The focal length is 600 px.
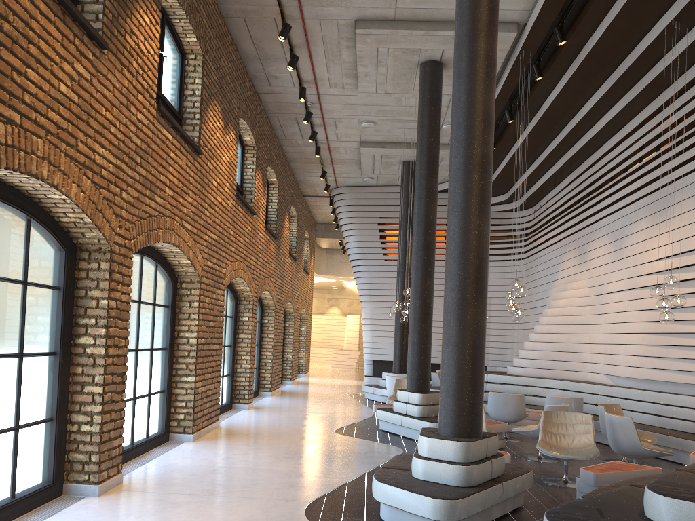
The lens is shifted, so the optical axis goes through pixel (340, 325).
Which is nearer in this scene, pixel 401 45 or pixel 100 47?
pixel 100 47

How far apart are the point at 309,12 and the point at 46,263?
18.7 feet

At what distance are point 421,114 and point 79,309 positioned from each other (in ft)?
21.2

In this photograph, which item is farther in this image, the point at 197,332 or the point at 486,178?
the point at 197,332

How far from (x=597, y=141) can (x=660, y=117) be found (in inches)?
81.0

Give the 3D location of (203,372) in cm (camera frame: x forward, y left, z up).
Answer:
(858, 196, -68)

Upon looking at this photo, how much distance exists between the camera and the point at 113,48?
523 centimetres

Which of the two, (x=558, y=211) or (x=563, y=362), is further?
(x=558, y=211)

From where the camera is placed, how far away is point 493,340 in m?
17.2

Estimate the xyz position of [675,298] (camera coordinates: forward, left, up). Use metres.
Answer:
(7.38, -4.13, 0.33)

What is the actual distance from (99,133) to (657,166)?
798cm

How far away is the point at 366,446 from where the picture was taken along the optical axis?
27.5 ft

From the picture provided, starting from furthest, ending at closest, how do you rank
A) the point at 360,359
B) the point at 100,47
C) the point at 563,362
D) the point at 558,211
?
the point at 360,359
the point at 558,211
the point at 563,362
the point at 100,47

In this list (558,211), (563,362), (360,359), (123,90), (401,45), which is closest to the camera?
(123,90)

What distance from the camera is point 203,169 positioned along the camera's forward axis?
8137 mm

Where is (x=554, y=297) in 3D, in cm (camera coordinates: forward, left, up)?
(1300, -465, 60)

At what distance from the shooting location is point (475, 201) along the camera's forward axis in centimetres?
506

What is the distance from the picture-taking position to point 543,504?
5753 mm

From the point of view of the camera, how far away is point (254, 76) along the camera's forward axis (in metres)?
10.8

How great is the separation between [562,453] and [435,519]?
2641mm

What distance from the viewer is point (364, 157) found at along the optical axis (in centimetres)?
1476

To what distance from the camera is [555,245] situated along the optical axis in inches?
544

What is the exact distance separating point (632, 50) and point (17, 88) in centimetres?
810
